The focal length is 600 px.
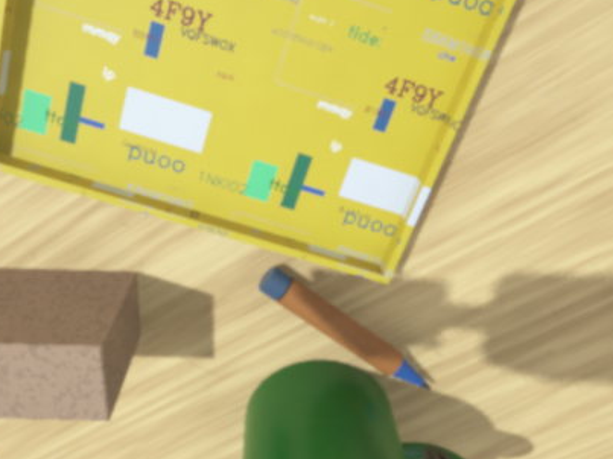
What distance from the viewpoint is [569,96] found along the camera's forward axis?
248mm

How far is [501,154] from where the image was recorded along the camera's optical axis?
25.6 cm

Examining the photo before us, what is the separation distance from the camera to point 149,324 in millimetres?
278

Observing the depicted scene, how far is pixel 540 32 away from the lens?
0.782 ft

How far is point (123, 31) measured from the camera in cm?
22.6

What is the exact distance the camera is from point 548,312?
0.941 ft

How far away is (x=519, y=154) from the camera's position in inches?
10.10

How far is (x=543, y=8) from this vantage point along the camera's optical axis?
0.235m

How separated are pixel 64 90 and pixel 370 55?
0.121 metres

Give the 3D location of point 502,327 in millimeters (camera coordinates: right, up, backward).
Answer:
(93, -47, -289)

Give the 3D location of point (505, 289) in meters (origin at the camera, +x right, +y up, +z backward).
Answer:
(0.092, -0.028, -0.281)
